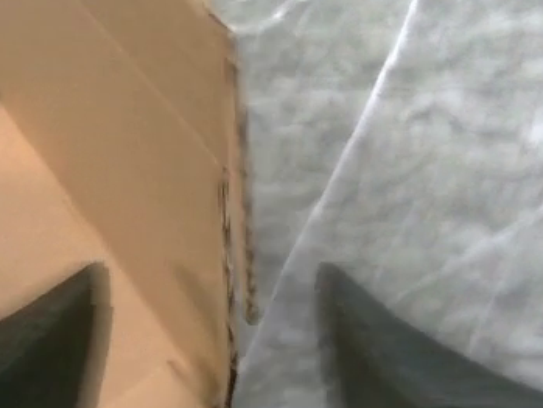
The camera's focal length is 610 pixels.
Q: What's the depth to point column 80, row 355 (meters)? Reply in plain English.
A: In camera coordinates, point column 80, row 355 has a depth of 0.12m.
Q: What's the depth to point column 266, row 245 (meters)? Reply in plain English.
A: In camera coordinates, point column 266, row 245 has a depth of 0.25m.
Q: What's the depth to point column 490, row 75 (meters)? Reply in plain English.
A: In camera coordinates, point column 490, row 75 has a depth of 0.27m.
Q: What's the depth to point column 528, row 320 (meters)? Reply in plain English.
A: In camera coordinates, point column 528, row 320 has a depth of 0.23m.
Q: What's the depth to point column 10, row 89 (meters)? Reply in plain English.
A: In camera coordinates, point column 10, row 89 has a depth of 0.25m.
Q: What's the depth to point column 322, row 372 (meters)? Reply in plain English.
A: In camera coordinates, point column 322, row 372 has a depth of 0.23m.
